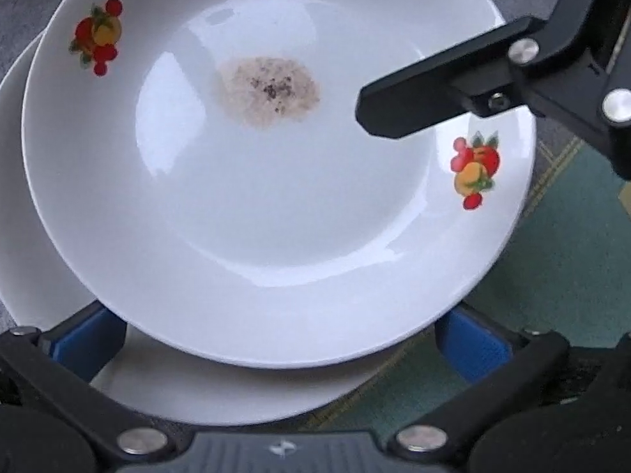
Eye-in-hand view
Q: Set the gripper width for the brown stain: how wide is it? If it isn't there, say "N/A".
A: 3.7cm.
